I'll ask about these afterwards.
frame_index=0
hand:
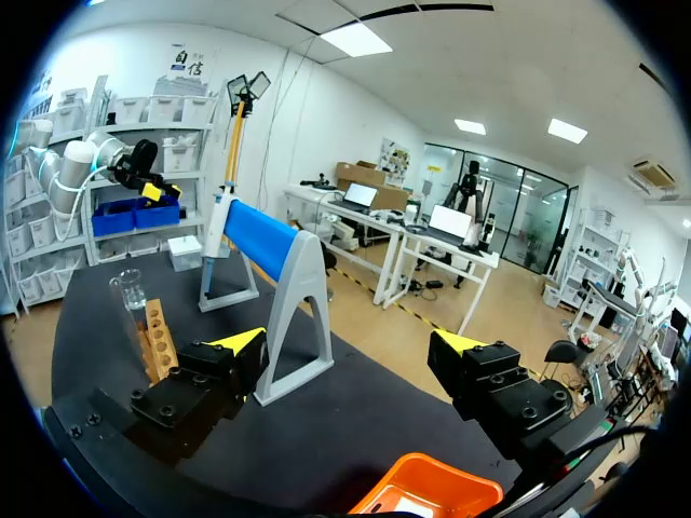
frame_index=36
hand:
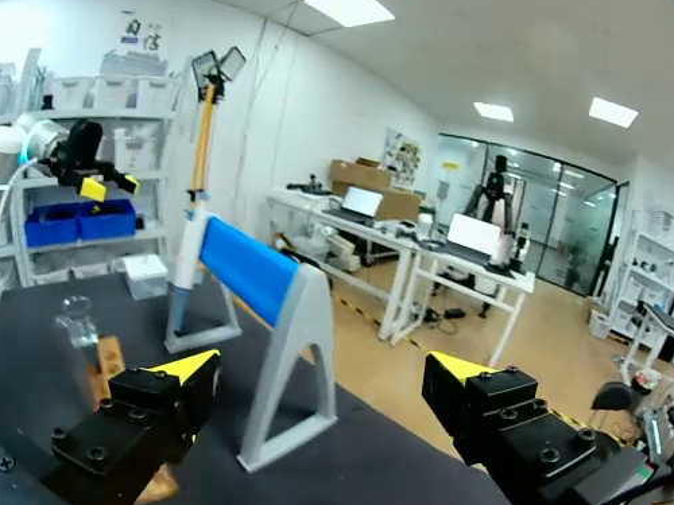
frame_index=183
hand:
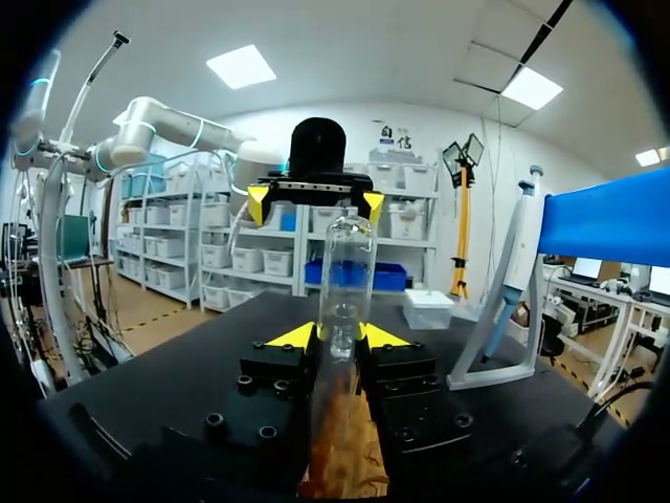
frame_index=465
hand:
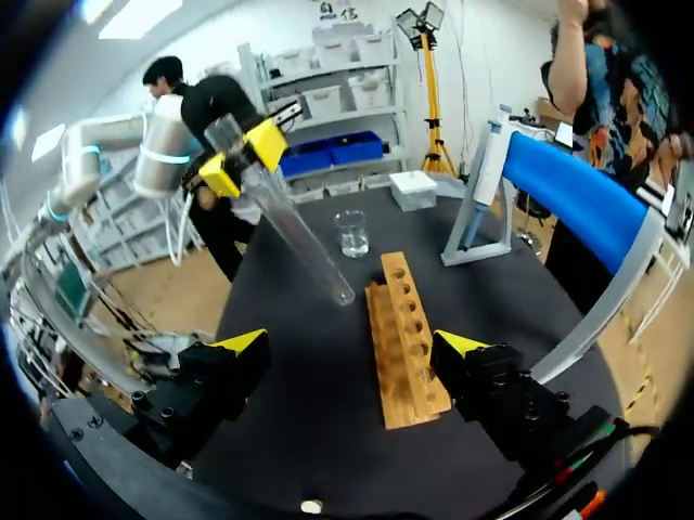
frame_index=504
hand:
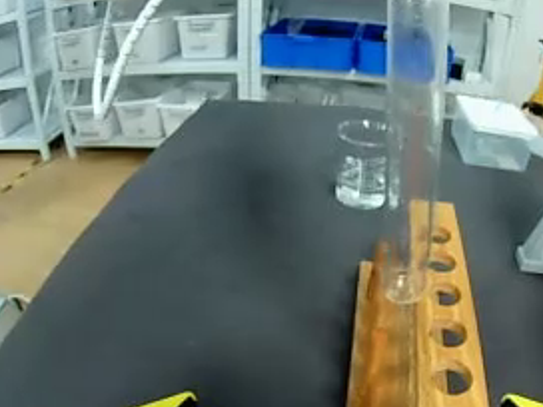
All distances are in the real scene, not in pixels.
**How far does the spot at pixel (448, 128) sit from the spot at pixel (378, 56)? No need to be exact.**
Around 1.1 metres

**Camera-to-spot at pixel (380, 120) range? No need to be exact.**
Around 0.7 metres

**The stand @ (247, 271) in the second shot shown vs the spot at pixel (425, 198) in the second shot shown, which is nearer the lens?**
The stand @ (247, 271) in the second shot shown

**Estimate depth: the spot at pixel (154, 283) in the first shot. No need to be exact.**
Around 0.5 metres

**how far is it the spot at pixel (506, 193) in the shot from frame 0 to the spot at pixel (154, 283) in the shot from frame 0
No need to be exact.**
Around 6.0 metres

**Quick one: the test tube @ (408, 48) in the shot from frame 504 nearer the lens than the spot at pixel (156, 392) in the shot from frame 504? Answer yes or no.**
Yes

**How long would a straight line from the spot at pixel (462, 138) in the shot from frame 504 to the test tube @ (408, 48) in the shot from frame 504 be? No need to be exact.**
Around 0.5 metres

